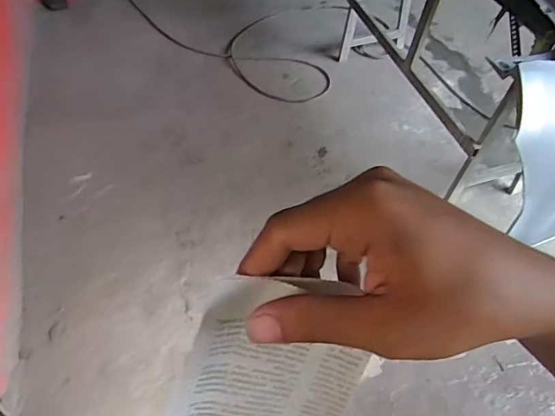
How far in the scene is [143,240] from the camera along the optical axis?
2.004m

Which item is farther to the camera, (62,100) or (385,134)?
(62,100)

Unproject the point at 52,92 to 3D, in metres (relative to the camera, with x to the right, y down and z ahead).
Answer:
(-1.101, -0.576, 2.371)

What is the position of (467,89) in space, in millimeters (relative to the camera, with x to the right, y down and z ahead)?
(927, -582, 2198)

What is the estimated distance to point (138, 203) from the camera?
83.58 inches

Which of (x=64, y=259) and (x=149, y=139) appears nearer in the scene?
(x=64, y=259)

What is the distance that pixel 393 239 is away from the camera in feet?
0.650

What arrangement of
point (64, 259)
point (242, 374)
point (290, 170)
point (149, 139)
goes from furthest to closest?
point (149, 139) → point (290, 170) → point (64, 259) → point (242, 374)

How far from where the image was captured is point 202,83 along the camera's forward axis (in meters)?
2.351

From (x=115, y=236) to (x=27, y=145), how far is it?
1.950 feet

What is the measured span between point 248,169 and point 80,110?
92.3 centimetres

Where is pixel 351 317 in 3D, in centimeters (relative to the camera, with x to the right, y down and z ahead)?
(3.3, 4.7, 20.6)

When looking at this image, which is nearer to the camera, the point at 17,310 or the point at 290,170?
the point at 17,310

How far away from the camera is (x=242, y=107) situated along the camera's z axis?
235.4 centimetres

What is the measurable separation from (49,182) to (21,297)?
0.533m

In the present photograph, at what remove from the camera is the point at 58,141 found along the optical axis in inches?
87.02

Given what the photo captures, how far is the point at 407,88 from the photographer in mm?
2079

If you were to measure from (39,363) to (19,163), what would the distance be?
2.869 feet

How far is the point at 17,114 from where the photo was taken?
2135mm

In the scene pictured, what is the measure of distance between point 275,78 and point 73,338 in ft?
4.905

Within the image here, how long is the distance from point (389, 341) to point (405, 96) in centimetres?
203.2

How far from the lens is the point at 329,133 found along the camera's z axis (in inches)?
84.16

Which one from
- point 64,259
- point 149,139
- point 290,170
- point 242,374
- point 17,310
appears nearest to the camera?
point 242,374
